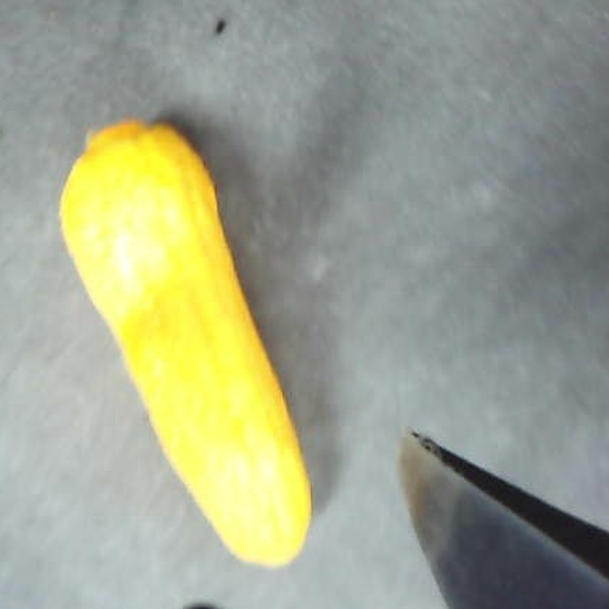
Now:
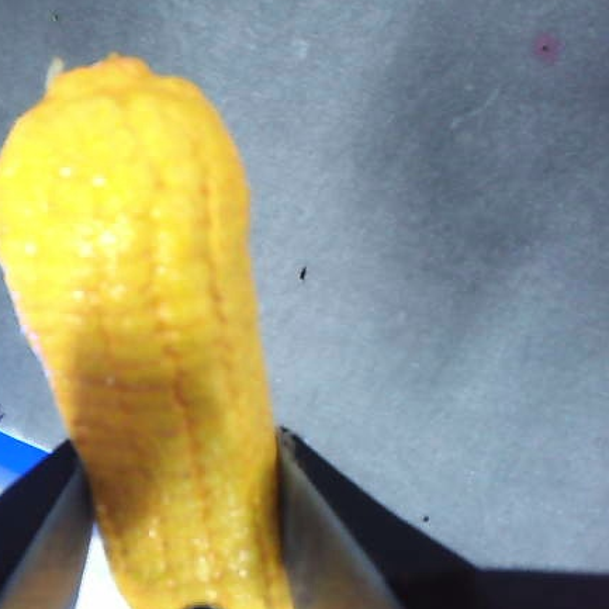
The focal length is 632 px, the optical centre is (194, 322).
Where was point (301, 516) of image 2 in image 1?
moved
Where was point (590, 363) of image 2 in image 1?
out of view
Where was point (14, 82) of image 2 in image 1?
out of view
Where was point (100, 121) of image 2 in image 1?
moved
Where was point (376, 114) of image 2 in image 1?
[397, 373]
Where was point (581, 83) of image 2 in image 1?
out of view
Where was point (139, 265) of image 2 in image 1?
moved
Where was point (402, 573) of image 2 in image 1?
on the gripper
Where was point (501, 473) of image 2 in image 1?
out of view
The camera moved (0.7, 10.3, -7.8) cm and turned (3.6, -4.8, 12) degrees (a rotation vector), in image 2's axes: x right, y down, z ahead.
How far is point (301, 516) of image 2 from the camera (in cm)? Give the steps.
Same point in image 1: it moved, so can't triangulate
Depth by eye ≈ 13.1 cm
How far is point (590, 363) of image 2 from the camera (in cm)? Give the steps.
Same point in image 1: out of view, so can't triangulate
Depth by eye ≈ 27.7 cm
